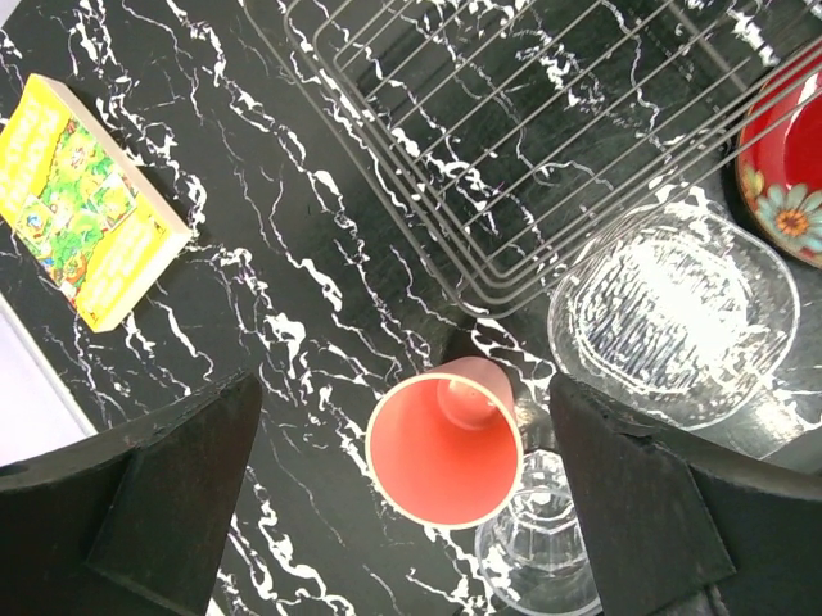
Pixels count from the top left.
Estimate how much forward motion is left before the fingertips come level with the orange-green book. Measure in cm. -> 26.9
how far away is the dish rack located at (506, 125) from the camera in this shot
Measure in cm. -> 36.9
Should the TCP slide left or right to align with the dish rack? -> right
Looking at the gripper, is the orange-green book off to its left or its right? -> left
How should I move, left or right, to get my gripper in line with the salmon-pink cup? -> right
